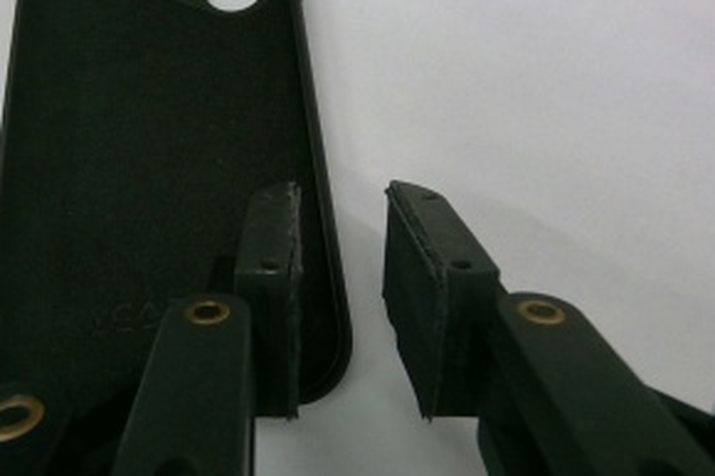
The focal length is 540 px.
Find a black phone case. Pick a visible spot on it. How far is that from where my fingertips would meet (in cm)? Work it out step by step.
Where the fingertips would meet: at (339, 225), depth ≈ 11.2 cm
Black phone case: at (161, 104), depth ≈ 14.1 cm
Ahead = object depth - fingertip depth = 14.1 - 11.2 = 2.9 cm
Right of the fingertips ≈ -4.4 cm
Down from the fingertips ≈ -3.0 cm
Straight-line distance = sqrt(ahead^2 + right^2 + down^2) = sqrt(2.9^2 + (-4.4)^2 + (-3.0)^2) = 6.1 cm
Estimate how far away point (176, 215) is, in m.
0.124
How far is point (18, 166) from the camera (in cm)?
13.5
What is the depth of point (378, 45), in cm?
14.7
